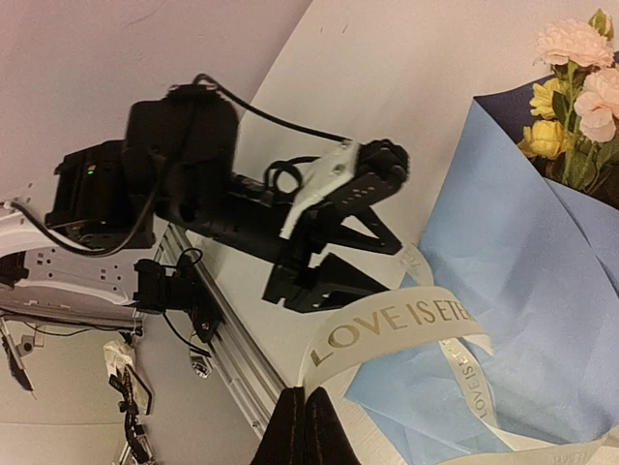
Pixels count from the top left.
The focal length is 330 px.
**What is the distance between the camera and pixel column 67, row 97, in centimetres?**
44.7 centimetres.

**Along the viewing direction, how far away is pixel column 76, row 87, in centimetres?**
45.0 centimetres.

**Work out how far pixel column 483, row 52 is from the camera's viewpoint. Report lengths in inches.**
12.9 inches.

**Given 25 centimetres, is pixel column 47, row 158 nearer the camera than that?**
No.

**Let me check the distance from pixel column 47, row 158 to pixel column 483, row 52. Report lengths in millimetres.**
708 millimetres.

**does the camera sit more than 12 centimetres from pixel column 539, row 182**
Yes.

